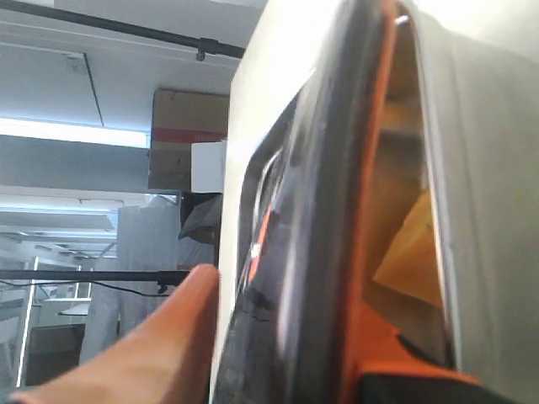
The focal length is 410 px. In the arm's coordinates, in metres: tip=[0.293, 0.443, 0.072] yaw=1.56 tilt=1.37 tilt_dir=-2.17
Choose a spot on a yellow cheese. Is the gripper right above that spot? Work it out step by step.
Yellow cheese: pixel (413, 252)
Where the gripper would land: (522, 297)
Offset right in the image ≈ 0.000 m
Offset up in the image ≈ 0.014 m
Image right, in the arm's axes = (cos(yaw), sin(yaw)) = (cos(1.56), sin(1.56)) = (0.011, 1.000)
Image up, in the arm's axes = (-sin(yaw), cos(yaw)) = (-1.000, 0.011)
Move = offset right × image right + offset up × image up = 0.000 × (0.011, 1.000) + 0.014 × (-1.000, 0.011) = (-0.014, 0.000) m
Target = tip + move = (0.293, 0.443) + (-0.014, 0.000) = (0.279, 0.443) m
Length of the move = √((-0.014)² + 0.000²) = 0.014 m
Lined up (within 0.02 m)? 0.014 < 0.02, so yes
